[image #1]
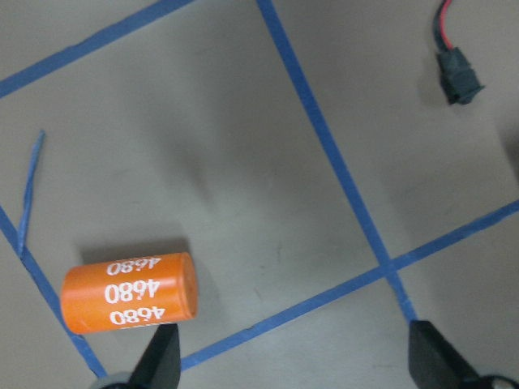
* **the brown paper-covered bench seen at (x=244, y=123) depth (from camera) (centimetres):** 27
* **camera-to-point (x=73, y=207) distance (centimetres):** 27
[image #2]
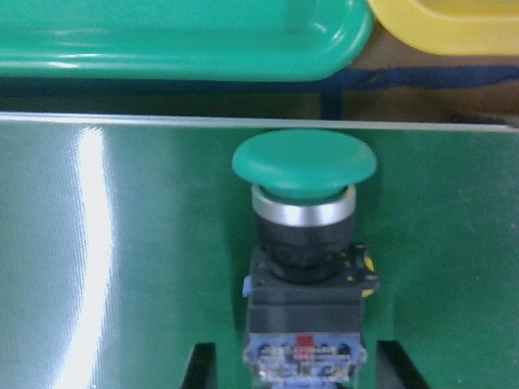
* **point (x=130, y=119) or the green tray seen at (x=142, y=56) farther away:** green tray seen at (x=142, y=56)
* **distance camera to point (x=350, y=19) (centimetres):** 18
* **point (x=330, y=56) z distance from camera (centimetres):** 18
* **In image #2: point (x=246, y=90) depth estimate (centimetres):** 21
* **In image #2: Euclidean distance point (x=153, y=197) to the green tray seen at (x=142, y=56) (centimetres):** 7
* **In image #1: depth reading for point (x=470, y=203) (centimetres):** 29
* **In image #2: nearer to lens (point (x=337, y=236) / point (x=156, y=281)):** point (x=337, y=236)
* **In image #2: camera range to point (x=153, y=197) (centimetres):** 15
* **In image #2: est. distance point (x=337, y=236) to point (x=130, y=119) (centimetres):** 7
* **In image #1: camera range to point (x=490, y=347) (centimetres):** 31
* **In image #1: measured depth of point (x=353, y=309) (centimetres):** 30
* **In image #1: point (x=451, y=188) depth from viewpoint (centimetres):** 29
